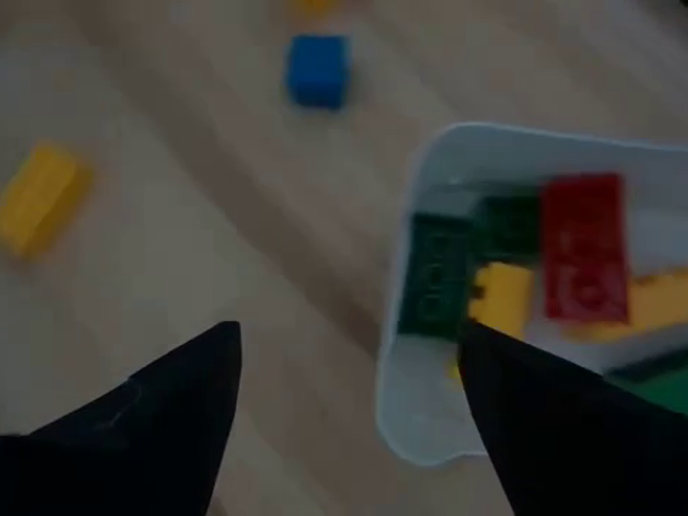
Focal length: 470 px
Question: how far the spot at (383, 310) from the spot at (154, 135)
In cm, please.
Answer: 17.9 centimeters

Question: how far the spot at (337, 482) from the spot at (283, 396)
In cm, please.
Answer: 5.5 centimeters

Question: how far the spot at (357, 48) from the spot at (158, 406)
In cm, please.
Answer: 26.8 centimeters

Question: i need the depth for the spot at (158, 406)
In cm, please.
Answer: 6.4 centimeters

